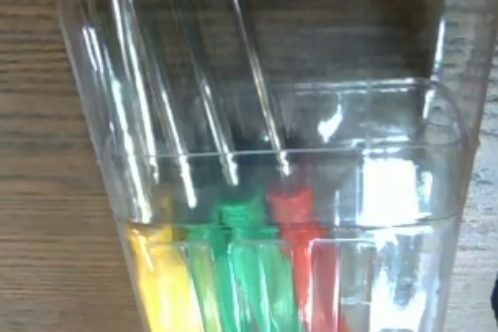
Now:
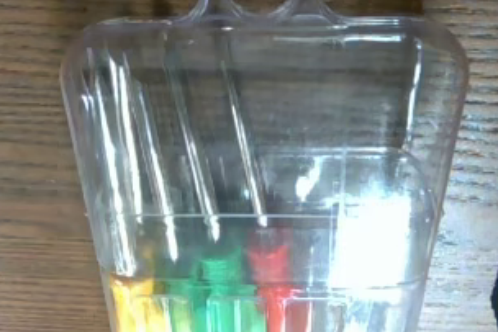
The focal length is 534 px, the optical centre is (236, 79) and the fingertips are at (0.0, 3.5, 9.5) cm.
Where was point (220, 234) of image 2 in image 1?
[239, 176]
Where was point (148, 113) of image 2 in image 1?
[155, 50]
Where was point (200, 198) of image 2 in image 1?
[215, 136]
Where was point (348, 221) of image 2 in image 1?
[375, 159]
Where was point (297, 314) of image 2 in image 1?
[324, 258]
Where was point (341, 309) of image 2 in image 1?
[371, 251]
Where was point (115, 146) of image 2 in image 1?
[122, 84]
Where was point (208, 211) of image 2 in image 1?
[224, 149]
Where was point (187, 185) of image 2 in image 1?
[202, 127]
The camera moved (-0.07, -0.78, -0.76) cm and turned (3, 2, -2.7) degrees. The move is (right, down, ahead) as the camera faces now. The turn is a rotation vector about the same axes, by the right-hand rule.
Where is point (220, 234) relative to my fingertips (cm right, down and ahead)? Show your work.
Same point in image 1: (239, 176)
Lens distortion: small
With the camera's turn undone = (239, 176) rotated by (-3, -2, 2.7) degrees = (215, 205)
Disparity in y = 205 - 234 = -29 px
Pixels from centre = 205 - 79 = 126 px
Depth = (focal length * move down - pixels from centre * move ahead) / disparity = (534 * (-0.78) - 126 * (-0.76)) / (-29) = (-416.52 - (-95.76)) / (-29) = -320.76 / (-29) = 11.1 cm
Right of the camera = (x - centre x) * depth / focal length = (220 - 236) * 11.1 / 534 = -0.3 cm
Down from the camera = (y - centre y) * depth / focal length = (234 - 79) * 11.1 / 534 = 3.2 cm
From the fingertips = (right, down, depth) - fingertips = (-0.3, 3.2, 11.1) - (0.0, 3.5, 9.5) = (-0.3, -0.3, 1.6) cm
Would closing now pinch that exact spot? no
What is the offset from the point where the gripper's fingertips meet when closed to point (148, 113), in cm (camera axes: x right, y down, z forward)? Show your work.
Same point in image 1: (155, 50)
Lens distortion: small
With the camera's turn undone = (155, 50) rotated by (-3, -2, 2.7) degrees = (137, 74)
Disparity in y = 74 - 113 = -39 px
Pixels from centre = 74 - 79 = -5 px
Depth = (focal length * move down - pixels from centre * move ahead) / disparity = (534 * (-0.78) - (-5) * (-0.76)) / (-39) = (-416.52 - 3.8) / (-39) = -420.32 / (-39) = 10.8 cm
Right of the camera = (x - centre x) * depth / focal length = (148 - 236) * 10.8 / 534 = -1.8 cm
Down from the camera = (y - centre y) * depth / focal length = (113 - 79) * 10.8 / 534 = 0.7 cm
From the fingertips = (right, down, depth) - fingertips = (-1.8, 0.7, 10.8) - (0.0, 3.5, 9.5) = (-1.8, -2.8, 1.3) cm
Would closing now pinch that exact spot? no
